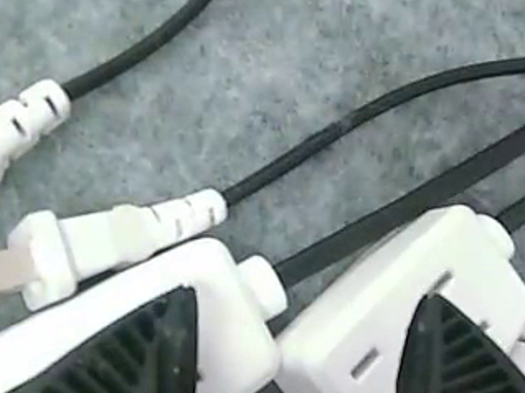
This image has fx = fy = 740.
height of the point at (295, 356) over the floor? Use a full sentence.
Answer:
Measured up from the floor, the point at (295, 356) is at 1.7 cm.
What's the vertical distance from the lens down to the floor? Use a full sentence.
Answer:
The camera is 14.4 cm above the floor.
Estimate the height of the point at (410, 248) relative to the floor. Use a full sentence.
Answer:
Relative to the floor, the height of the point at (410, 248) is 1.8 cm.
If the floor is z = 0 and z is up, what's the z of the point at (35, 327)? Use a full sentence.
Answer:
Measured up from the floor, the point at (35, 327) is at 1.9 cm.
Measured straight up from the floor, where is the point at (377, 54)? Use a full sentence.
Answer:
Relative to the floor, the height of the point at (377, 54) is 0.0 cm.
